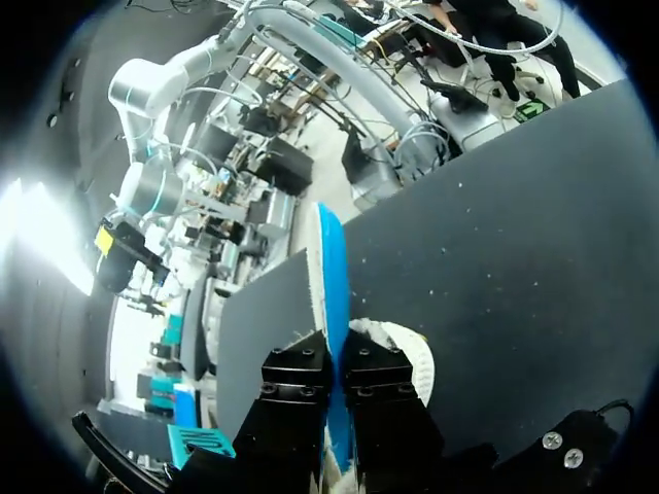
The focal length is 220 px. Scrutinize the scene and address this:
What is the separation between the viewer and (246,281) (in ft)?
8.17

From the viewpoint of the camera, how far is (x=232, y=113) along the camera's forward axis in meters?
3.70

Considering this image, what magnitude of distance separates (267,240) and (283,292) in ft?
6.66

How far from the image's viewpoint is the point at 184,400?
0.84 m

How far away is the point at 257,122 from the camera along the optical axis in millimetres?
3295

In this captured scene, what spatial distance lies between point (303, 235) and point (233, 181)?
3.333 ft

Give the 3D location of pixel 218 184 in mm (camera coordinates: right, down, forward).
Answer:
(-1334, -782, 2162)

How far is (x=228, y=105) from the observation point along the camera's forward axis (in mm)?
3582

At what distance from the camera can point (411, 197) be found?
212mm

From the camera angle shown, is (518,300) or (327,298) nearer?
(327,298)

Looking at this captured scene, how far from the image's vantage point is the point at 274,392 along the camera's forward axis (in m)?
0.07

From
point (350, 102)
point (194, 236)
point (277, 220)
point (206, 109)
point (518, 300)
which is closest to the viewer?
point (518, 300)

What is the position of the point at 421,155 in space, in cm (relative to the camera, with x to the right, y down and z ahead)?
(40.5, -45.4, 89.3)

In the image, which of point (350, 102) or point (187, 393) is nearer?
point (187, 393)

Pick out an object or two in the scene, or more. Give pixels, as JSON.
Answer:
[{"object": "shoe", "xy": [409, 354]}]

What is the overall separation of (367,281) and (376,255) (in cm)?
2.8

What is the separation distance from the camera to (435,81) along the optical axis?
1.940ft

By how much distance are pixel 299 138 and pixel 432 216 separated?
3.47m
